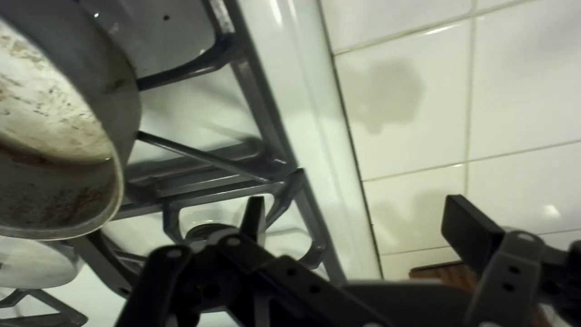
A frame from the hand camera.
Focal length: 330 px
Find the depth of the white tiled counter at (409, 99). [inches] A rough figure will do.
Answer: 9 inches.
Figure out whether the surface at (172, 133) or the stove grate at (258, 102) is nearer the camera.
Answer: The stove grate at (258, 102).
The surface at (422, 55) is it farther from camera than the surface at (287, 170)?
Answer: No.
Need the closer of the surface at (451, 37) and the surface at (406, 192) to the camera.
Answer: The surface at (451, 37).
